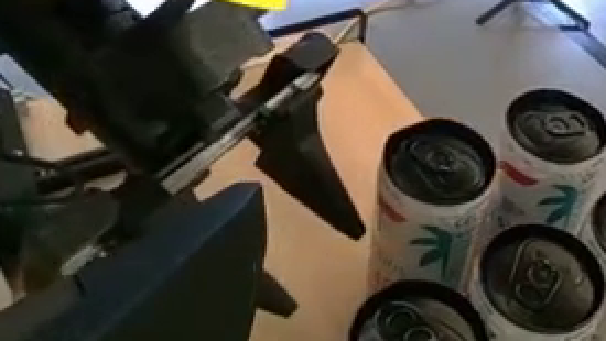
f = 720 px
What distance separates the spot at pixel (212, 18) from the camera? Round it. That's 12 inches.
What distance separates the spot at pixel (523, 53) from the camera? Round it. That's 87 inches.
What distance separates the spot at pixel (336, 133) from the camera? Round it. That's 22 inches.
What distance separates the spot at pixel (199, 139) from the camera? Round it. That's 14 inches.
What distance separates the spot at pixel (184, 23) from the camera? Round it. That's 12 inches.
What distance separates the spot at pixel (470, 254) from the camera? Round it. That's 13 inches.
